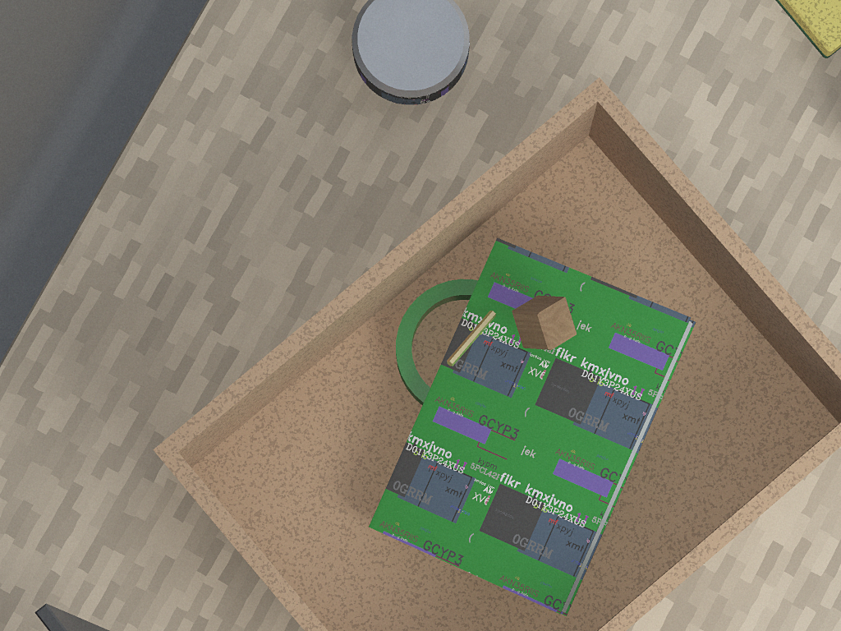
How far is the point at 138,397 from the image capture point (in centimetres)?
221.0

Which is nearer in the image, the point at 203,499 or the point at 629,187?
the point at 203,499

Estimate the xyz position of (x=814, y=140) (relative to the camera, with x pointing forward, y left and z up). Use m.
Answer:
(2.237, -0.287, 0.127)

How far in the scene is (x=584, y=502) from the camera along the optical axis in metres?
2.119

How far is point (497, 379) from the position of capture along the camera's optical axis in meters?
2.153

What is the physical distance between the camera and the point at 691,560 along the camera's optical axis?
6.801 feet

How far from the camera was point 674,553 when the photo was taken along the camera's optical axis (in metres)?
2.191

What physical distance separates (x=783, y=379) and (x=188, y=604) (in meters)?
0.456

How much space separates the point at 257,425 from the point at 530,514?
21.6cm

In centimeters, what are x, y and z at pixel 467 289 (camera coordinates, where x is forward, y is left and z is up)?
(219.4, -3.4, 1.8)

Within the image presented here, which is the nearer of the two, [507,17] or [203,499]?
[203,499]

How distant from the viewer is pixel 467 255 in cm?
222.2

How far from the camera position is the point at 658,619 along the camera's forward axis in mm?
2187

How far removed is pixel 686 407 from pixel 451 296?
187 mm

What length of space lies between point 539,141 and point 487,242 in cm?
13.2

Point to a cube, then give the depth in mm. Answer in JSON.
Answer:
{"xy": [544, 322], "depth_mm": 2106}

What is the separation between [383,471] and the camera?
2199 mm
